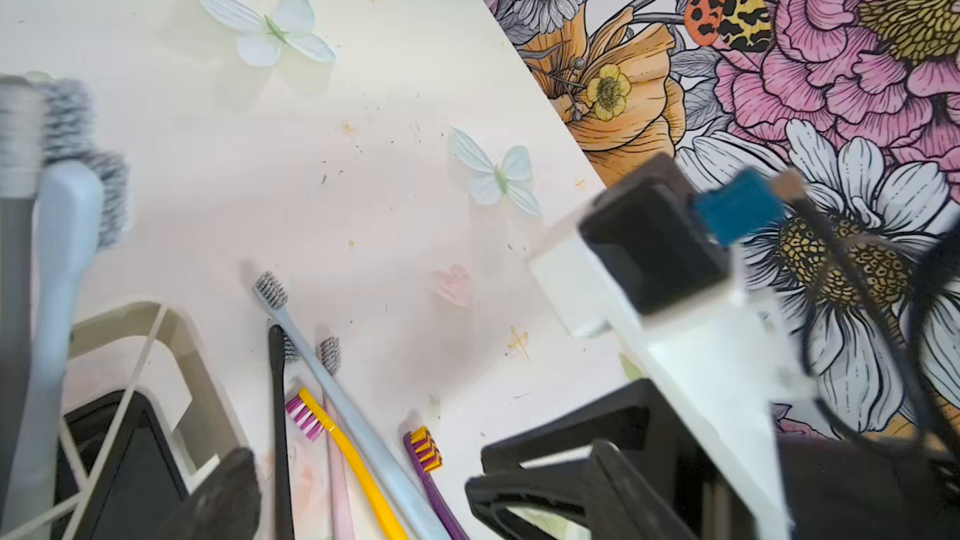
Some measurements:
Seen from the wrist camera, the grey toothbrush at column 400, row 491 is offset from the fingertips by 14mm left.
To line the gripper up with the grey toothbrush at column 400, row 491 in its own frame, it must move 166mm down.
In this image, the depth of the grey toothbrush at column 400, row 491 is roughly 266mm.
